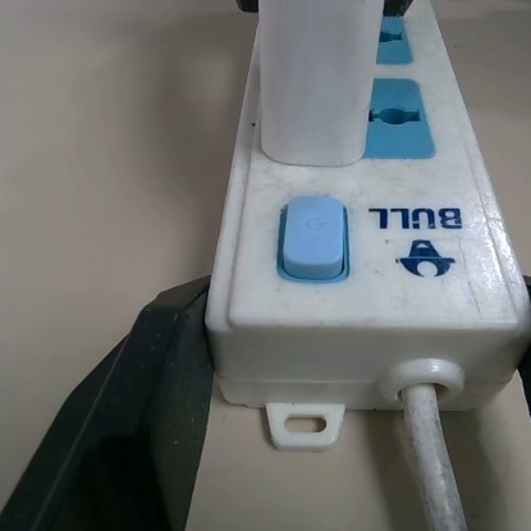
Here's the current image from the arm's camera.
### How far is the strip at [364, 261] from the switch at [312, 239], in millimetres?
~10 millimetres

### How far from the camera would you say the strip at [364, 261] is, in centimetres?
~9.2 centimetres

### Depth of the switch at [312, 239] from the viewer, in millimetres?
~90 millimetres

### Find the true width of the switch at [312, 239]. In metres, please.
~0.012 metres

